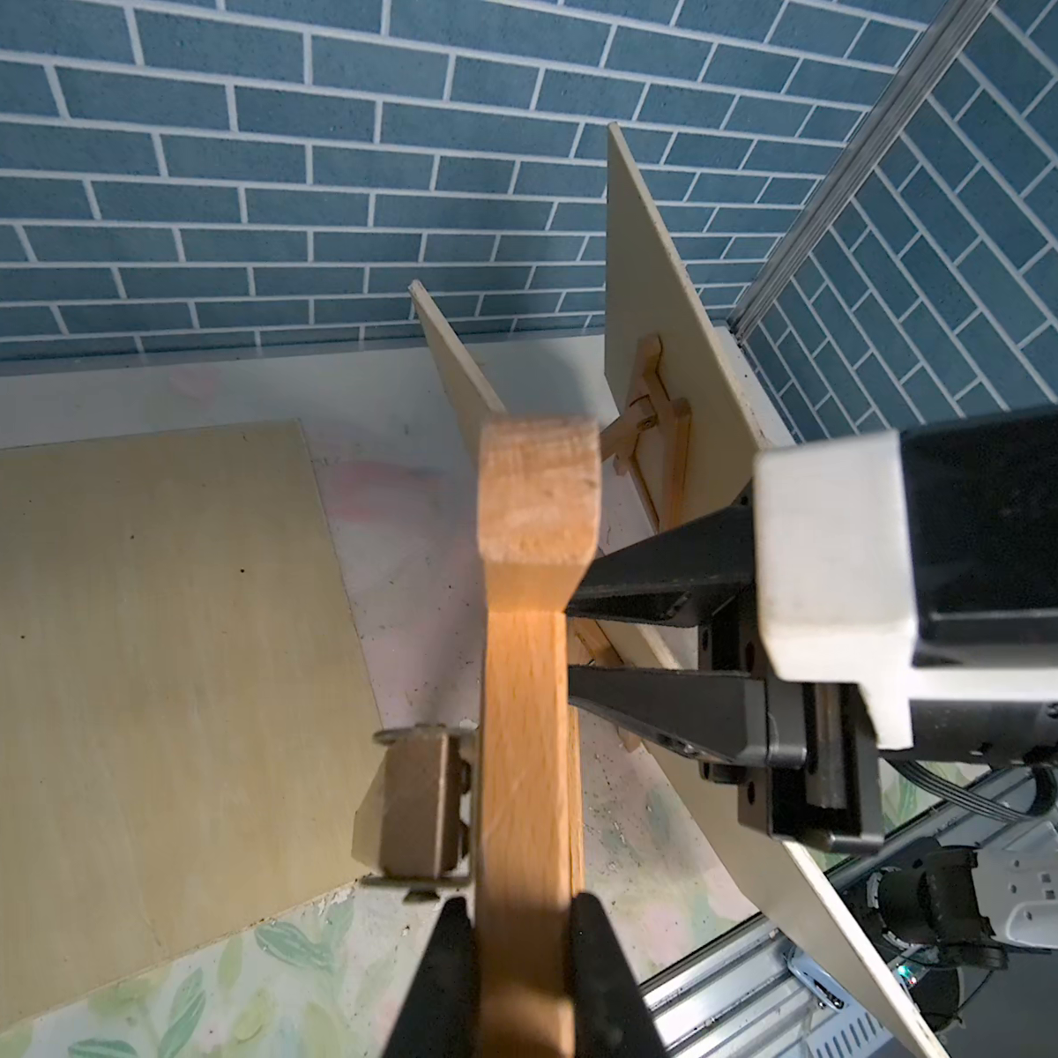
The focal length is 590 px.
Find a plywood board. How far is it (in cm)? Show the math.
Location: (172, 699)
Edge pixels: (154, 434), (188, 950)
Size in pixels = √((188 - 154)² + (950 - 434)²) = 517 px
Physical size ≈ 44.5 cm
Depth = focal length × physical size / size in pixels = 590 × 44.5 / 517 = 50.8 cm
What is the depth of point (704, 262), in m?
0.890
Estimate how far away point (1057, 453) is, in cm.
7.6
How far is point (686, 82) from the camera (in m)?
0.636
